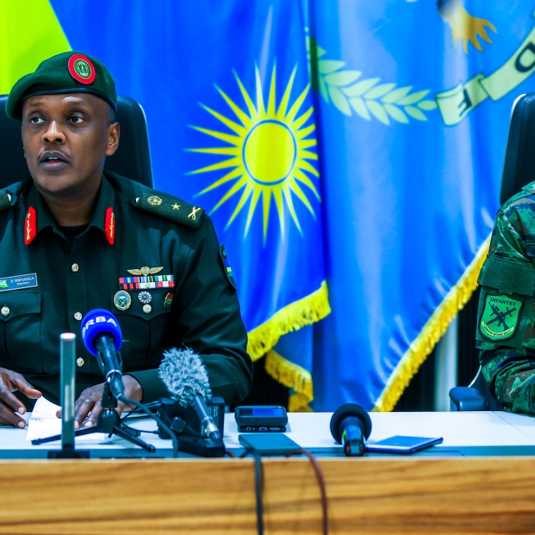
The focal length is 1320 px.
what is distance of the microphone stand seen at (x=106, y=424) to the camera
In meters, please. 2.22
The microphone seen at (x=189, y=385): less than 4 m from camera? Yes
The smartphone seen at (x=403, y=444) is how far from the camera (meters)? 2.19
Which one is deeper in the image, the spot at pixel (x=1, y=390) or the spot at pixel (x=153, y=339)? spot at pixel (x=153, y=339)
Estimate how far from the lens the spot at pixel (x=180, y=369) is. In meters, please. 2.14
